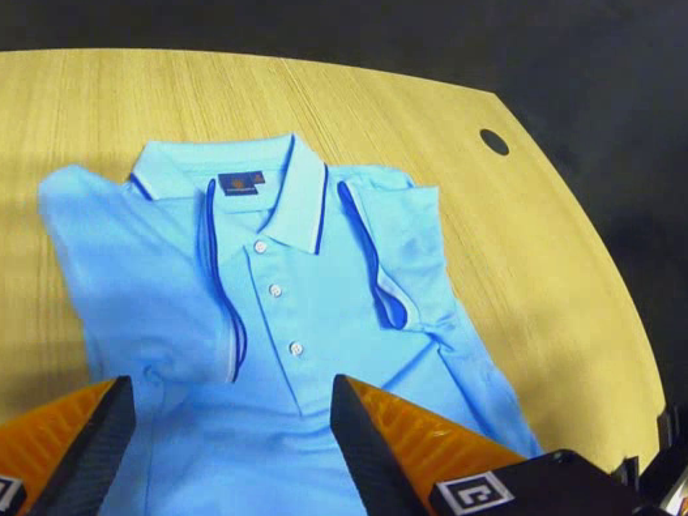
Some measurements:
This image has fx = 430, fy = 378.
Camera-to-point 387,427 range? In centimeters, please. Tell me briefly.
It's about 12.1 centimeters away.
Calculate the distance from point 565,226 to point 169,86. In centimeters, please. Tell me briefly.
Looks like 55.9 centimeters.
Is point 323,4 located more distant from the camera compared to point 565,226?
no
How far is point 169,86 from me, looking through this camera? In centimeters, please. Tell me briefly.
Point 169,86 sits about 35.8 centimeters away.
